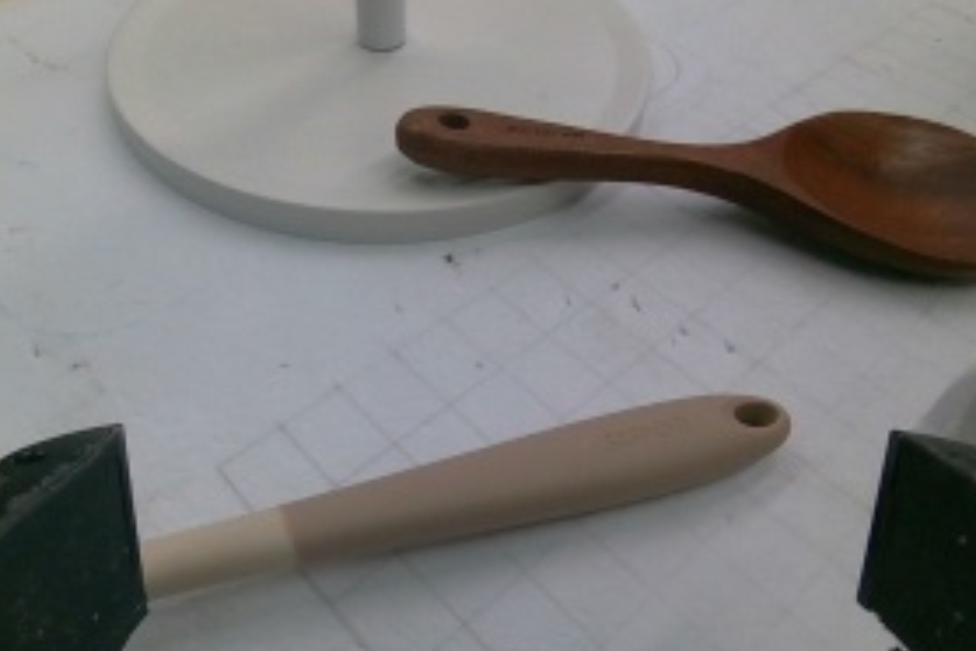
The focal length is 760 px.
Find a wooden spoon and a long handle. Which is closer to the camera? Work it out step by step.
Wooden spoon: pixel (890, 183), depth ≈ 25.7 cm
Long handle: pixel (631, 456), depth ≈ 18.1 cm
Depths: 18.1 < 25.7
Closer to the camera: long handle
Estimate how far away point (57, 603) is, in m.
0.073
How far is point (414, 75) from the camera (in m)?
0.282
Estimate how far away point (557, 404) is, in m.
0.209
